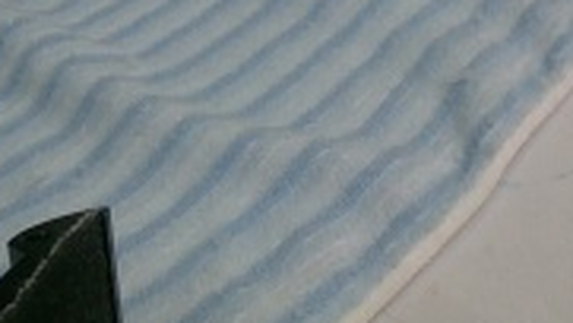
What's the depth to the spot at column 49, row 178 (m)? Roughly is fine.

I'd estimate 0.23 m.

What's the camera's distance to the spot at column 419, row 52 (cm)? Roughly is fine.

The spot at column 419, row 52 sits about 27 cm away.

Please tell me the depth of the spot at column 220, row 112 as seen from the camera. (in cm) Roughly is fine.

25 cm.

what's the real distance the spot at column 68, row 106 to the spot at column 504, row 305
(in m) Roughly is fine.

0.17 m

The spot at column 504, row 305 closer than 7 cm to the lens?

No

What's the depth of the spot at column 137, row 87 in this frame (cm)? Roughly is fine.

Looks like 26 cm.

